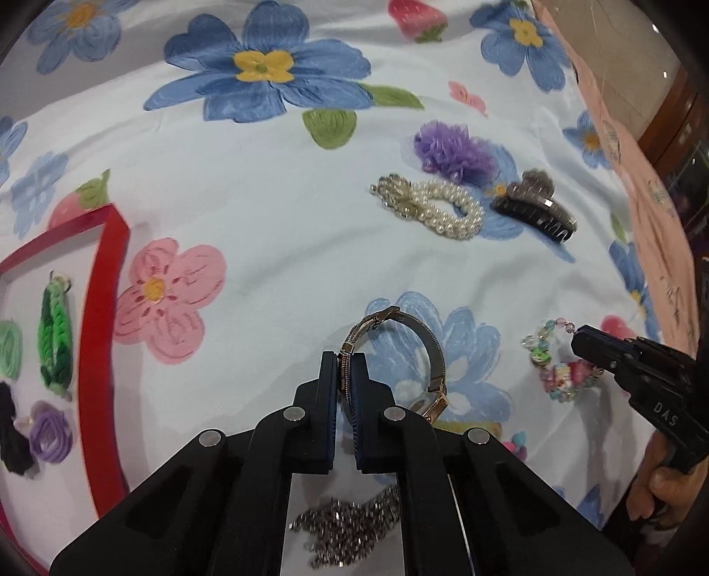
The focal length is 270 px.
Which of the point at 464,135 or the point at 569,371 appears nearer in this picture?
the point at 569,371

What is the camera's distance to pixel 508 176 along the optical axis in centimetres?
23.9

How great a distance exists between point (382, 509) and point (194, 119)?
0.325m

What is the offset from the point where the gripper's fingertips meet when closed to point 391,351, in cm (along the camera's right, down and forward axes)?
(2.6, -0.3, 1.1)

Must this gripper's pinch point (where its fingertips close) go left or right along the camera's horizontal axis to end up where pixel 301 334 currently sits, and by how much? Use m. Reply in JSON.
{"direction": "left", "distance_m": 0.020}

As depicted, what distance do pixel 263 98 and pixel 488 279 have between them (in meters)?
0.267

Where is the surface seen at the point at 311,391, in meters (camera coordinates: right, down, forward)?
(-0.011, 0.036, 0.094)

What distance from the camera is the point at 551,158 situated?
0.341 metres

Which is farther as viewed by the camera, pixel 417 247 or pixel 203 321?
pixel 417 247

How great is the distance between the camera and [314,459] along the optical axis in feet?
0.213

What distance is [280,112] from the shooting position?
8.46 inches

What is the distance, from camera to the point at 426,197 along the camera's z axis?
189 millimetres

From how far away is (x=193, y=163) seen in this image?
0.172m

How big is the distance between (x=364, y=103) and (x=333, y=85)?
4.6cm

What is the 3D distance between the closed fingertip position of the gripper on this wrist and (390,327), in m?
0.035

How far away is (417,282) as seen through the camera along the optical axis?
16.0 centimetres

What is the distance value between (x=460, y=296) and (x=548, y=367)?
9.0 cm

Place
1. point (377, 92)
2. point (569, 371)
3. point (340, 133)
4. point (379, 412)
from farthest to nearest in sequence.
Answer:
1. point (377, 92)
2. point (340, 133)
3. point (569, 371)
4. point (379, 412)

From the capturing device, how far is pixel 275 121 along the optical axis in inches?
7.84

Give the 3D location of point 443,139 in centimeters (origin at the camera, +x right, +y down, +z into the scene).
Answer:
(8.9, -13.4, 20.3)

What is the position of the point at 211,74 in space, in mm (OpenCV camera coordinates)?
(-155, -258, 220)

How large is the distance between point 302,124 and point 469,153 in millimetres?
149

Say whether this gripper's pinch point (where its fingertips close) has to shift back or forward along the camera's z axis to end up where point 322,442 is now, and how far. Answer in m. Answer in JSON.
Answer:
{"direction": "back", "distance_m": 0.060}

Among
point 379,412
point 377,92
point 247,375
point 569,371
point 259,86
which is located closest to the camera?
point 379,412

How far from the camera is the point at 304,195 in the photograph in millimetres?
175

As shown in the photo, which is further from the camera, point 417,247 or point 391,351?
point 417,247

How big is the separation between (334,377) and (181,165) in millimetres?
191
